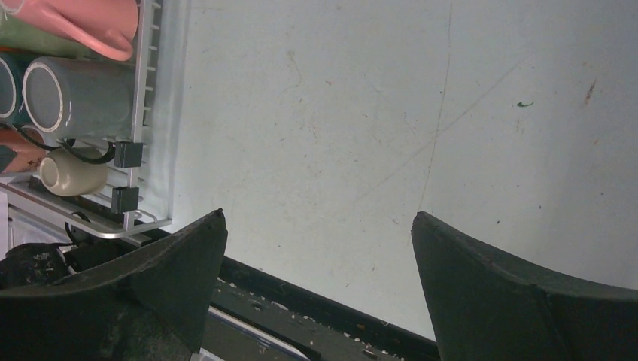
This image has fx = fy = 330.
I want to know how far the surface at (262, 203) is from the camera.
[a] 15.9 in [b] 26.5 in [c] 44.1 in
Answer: a
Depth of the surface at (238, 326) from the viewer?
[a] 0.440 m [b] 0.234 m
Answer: a
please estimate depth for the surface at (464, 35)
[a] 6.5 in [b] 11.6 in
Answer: b
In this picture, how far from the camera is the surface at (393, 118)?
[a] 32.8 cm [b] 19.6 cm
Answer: a
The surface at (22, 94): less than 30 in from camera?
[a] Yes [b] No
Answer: a
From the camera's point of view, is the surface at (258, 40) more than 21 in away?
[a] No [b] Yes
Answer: a
